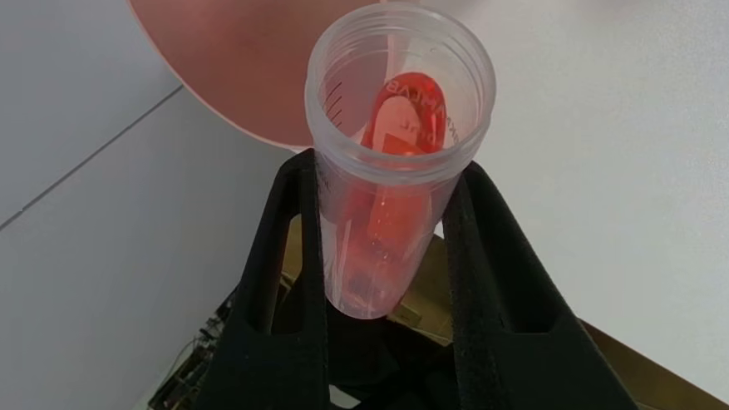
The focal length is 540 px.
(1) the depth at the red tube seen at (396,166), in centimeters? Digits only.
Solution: 9.4
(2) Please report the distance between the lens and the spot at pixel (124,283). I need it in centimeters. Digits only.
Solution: 51.6
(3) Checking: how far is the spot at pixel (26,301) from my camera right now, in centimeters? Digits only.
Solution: 40.4
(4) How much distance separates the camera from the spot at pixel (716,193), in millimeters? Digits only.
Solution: 249
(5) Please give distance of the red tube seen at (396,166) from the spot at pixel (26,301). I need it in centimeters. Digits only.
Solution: 41.8
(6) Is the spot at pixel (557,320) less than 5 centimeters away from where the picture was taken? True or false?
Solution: False
